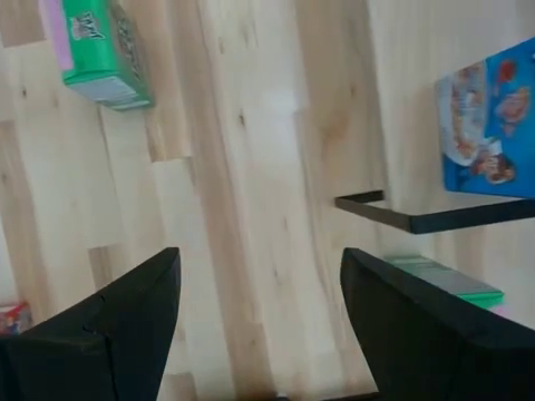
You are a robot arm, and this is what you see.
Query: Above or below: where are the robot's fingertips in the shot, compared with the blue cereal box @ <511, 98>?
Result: Below.
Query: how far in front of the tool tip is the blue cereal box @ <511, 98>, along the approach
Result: Approximately 8 cm.
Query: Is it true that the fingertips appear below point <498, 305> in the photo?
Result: No.
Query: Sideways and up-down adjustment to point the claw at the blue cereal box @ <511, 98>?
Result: Right 13 cm, then up 4 cm.
